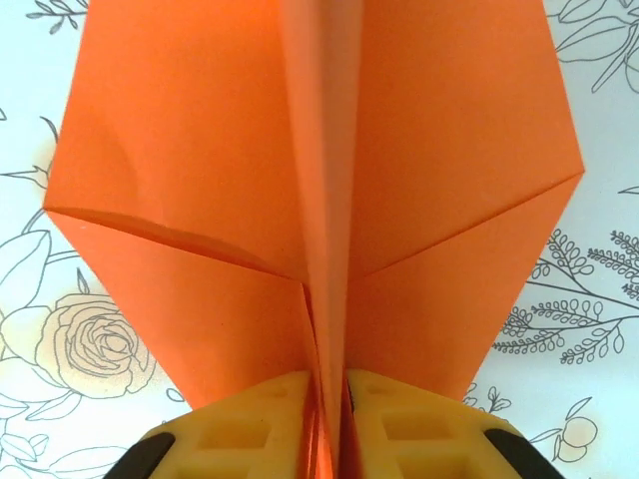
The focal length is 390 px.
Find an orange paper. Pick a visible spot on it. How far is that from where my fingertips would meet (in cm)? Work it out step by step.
Where the fingertips would meet: pixel (327, 387), depth ≈ 9.3 cm
Orange paper: pixel (292, 184), depth ≈ 8.2 cm
Forward = object depth − fingertip depth = 8.2 − 9.3 = -1.1 cm
Right of the fingertips ≈ -0.8 cm
Down from the fingertips ≈ -4.7 cm
Total distance = √(forward² + right² + down²) = √((-1.1)² + (-0.8)² + (-4.7)²) = 4.9 cm
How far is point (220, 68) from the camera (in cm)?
7.7
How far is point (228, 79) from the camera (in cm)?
7.8
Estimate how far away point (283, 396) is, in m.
0.075
